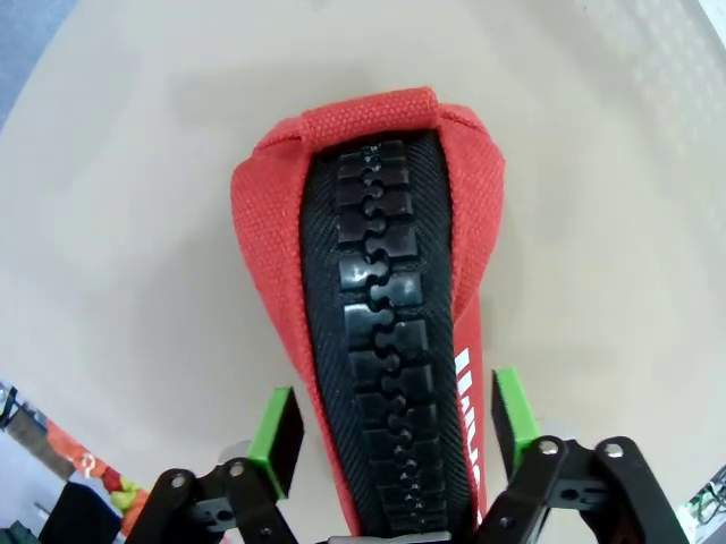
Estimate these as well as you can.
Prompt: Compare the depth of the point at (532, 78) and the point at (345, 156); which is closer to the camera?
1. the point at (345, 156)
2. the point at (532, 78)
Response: 1. the point at (345, 156)

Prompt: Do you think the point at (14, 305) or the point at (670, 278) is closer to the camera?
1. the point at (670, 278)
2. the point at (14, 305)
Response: 2. the point at (14, 305)

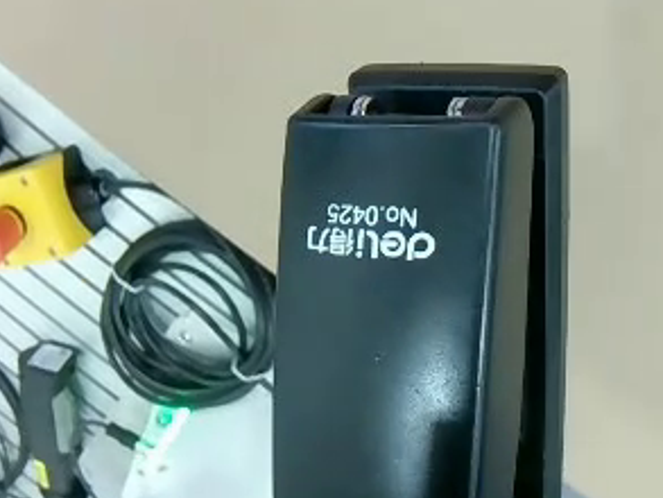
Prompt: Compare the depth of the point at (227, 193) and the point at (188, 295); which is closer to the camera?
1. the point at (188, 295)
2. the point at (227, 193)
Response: 2. the point at (227, 193)

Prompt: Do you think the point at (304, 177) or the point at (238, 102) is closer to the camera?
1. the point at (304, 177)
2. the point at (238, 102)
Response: 1. the point at (304, 177)

